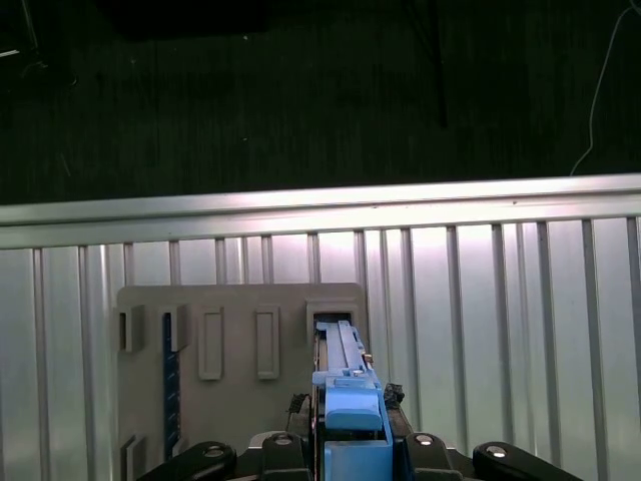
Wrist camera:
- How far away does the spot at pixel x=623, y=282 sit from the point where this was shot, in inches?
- 13 in
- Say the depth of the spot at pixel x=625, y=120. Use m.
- 1.19 m
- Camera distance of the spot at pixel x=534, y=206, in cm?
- 34 cm
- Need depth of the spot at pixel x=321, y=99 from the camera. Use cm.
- 117 cm
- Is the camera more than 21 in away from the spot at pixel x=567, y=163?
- Yes
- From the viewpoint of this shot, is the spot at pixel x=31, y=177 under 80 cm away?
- No
